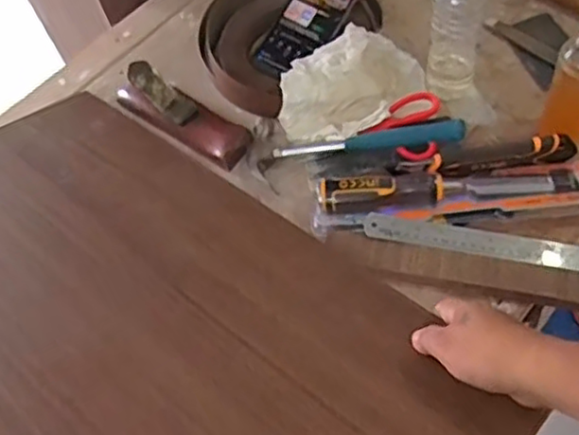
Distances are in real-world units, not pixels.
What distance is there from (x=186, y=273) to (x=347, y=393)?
0.628ft

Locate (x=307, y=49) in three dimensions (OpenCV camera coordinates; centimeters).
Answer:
(2.3, -20.8, 83.7)

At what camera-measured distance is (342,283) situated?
0.626m

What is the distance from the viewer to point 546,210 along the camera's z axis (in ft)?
2.239

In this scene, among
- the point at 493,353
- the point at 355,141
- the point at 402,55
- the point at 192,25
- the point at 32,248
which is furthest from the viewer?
the point at 192,25

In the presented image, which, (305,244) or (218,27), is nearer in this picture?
(305,244)

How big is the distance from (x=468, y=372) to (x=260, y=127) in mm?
404

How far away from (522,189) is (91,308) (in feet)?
1.461

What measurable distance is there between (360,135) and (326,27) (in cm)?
17.2

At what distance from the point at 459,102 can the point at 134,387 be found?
1.651ft

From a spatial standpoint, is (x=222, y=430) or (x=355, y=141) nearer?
(x=222, y=430)

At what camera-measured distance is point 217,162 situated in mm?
781

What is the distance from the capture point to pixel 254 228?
67.2cm

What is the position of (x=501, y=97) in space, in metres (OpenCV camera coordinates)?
(0.257, -0.145, 0.799)

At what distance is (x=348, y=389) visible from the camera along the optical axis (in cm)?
53.9

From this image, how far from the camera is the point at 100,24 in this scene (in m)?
1.038

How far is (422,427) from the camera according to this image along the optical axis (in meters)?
0.513

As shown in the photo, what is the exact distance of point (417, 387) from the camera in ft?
1.770

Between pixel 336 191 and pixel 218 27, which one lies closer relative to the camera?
pixel 336 191

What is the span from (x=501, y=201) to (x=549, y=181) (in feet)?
0.172

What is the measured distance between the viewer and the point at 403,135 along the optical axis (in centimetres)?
71.2

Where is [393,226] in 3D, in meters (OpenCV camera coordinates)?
(0.108, 0.010, 0.691)

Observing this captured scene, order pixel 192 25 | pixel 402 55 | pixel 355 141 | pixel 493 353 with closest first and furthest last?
pixel 493 353 < pixel 355 141 < pixel 402 55 < pixel 192 25
